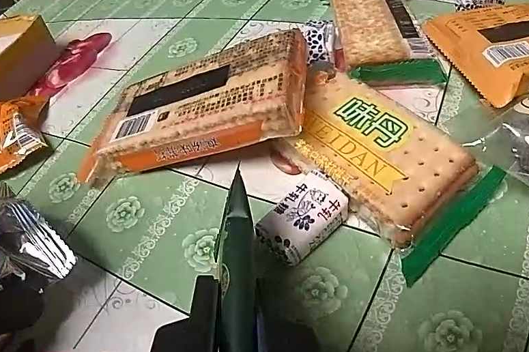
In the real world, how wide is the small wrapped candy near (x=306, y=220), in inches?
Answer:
0.9 in
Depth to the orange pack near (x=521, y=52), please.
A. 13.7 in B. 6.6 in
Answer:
B.
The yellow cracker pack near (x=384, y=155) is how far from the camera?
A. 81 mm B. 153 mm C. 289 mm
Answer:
B.
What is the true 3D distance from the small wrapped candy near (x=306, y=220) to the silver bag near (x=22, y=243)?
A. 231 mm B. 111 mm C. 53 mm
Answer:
B.
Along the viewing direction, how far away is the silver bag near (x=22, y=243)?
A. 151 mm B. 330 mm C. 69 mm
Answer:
A.
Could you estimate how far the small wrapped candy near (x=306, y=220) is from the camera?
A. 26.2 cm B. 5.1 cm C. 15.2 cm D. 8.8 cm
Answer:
C.
